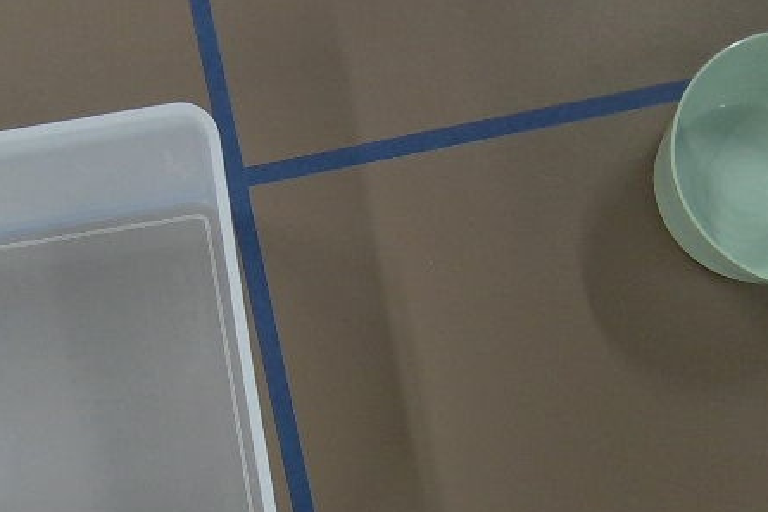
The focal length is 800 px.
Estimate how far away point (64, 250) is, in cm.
39.2
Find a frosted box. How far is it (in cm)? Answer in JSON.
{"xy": [180, 311], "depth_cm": 38.9}
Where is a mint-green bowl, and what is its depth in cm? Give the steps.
Position in the image: (763, 161)
Edge pixels: (750, 37), (750, 281)
Apparent size = 281 - 37 = 244 px
Actual size ≈ 11.3 cm
Distance from the camera = focal length · actual size / apparent size = 800 · 11.3 / 244 = 37.0 cm
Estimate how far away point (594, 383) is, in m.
0.387
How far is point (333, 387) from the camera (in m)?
0.386
